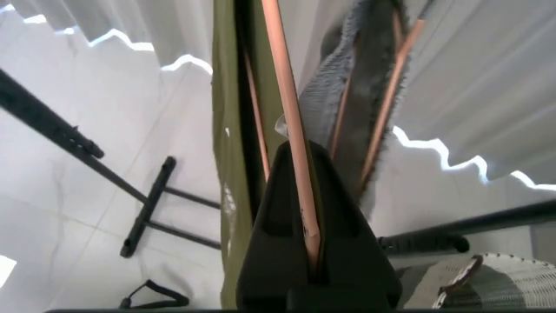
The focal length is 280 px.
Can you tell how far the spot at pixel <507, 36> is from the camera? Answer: 29.4 in
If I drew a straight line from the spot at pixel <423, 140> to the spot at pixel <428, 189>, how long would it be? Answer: 8.9 in
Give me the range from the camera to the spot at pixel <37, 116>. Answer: 19.4 in
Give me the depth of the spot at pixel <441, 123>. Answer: 44.8 in
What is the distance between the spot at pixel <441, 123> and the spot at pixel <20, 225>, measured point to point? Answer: 66.1 in
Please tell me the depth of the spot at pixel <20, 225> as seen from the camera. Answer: 40.4 in
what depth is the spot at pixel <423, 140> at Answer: 50.2 in
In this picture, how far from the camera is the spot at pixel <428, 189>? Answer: 49.6 in
